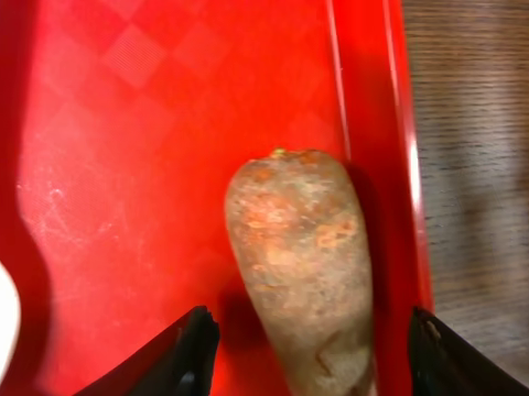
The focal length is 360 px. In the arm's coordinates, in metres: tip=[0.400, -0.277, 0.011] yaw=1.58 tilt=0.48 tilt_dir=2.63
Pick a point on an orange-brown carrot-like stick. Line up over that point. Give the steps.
Orange-brown carrot-like stick: pixel (302, 264)
Going straight down, the gripper lands at: (308, 325)
Gap right in the picture ~ -0.007 m
Gap up in the picture ~ 0.021 m
Picture right, in the arm's axes = (cos(yaw), sin(yaw)) = (cos(1.58), sin(1.58)) = (-0.009, 1.000)
Picture up, in the arm's axes = (-sin(yaw), cos(yaw)) = (-1.000, -0.009)
Move = gap right * picture right + gap up * picture up = -0.007 * (-0.009, 1.000) + 0.021 * (-1.000, -0.009) = (-0.021, -0.007) m
Target = tip + move = (0.400, -0.277) + (-0.021, -0.007) = (0.379, -0.284) m
Length of the move = sqrt((-0.021)**2 + (-0.007)**2) = 0.022 m
Lined up before moving (within 0.02 m)? 0.022 >= 0.02, so no
